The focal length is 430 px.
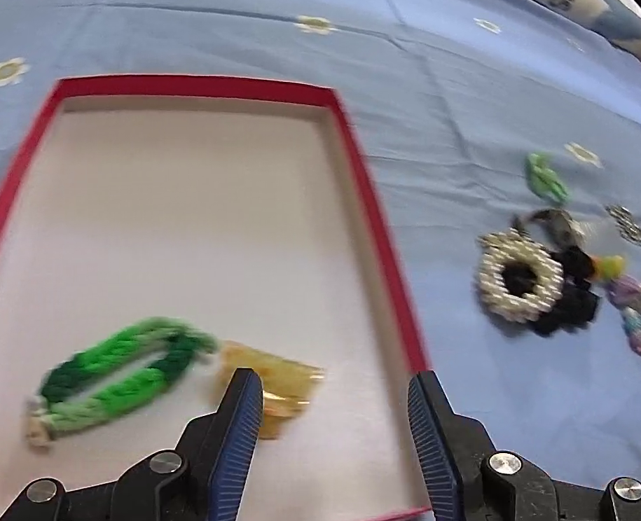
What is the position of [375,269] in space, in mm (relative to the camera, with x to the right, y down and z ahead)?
(30, 5, 235)

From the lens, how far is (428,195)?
30.4 centimetres

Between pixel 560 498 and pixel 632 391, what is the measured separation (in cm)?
24.8

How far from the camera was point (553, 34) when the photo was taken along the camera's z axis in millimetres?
705

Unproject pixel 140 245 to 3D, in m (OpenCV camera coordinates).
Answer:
(-0.097, -0.009, 0.221)

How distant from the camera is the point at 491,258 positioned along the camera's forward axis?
26.6cm

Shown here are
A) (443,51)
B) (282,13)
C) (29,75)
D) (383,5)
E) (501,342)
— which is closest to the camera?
(501,342)

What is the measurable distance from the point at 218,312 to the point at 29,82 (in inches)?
10.69

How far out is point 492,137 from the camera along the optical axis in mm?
375

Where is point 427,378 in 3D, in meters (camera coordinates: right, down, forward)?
(0.028, 0.031, 0.109)

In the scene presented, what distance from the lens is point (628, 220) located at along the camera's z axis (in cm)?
37.5

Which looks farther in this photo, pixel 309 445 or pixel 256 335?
pixel 256 335

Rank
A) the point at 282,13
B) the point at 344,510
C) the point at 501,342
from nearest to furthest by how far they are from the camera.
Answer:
the point at 344,510 → the point at 501,342 → the point at 282,13

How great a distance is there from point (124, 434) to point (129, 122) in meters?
0.212

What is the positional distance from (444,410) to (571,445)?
171 mm

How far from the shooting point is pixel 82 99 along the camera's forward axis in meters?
0.271

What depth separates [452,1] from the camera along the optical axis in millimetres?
618

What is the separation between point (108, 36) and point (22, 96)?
0.114 m

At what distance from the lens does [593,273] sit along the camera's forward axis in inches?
10.58

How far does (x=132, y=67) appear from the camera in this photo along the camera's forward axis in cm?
31.6

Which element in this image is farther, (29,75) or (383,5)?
(383,5)

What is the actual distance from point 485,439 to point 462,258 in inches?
7.96
